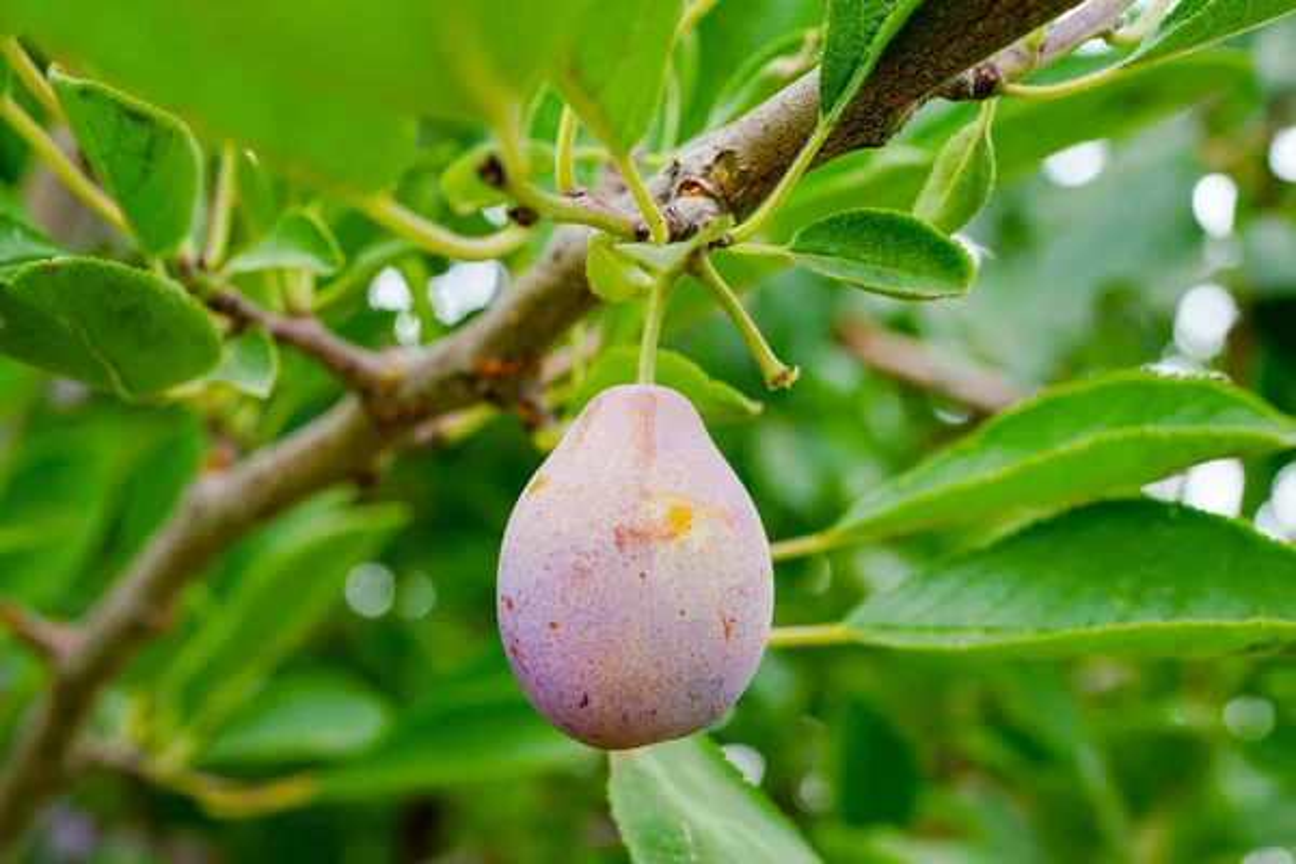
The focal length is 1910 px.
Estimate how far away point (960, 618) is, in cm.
33.9
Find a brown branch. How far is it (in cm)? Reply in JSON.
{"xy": [314, 344], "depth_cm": 34.5}
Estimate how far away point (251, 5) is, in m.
0.205
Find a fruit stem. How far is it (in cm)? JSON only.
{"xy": [744, 325], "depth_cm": 27.9}
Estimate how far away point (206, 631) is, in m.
0.513
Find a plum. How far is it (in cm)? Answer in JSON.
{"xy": [636, 575], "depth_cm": 26.3}
